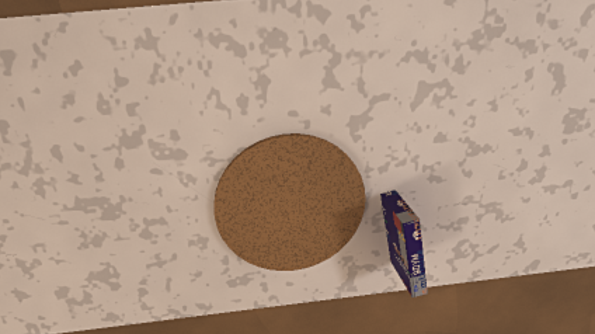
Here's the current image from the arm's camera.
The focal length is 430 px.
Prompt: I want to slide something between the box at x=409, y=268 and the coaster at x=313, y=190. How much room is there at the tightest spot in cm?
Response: 1

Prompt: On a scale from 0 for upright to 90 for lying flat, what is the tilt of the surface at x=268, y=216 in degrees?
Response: 90

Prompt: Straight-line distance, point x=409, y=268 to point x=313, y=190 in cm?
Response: 7

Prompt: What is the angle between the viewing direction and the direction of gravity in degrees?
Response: 25

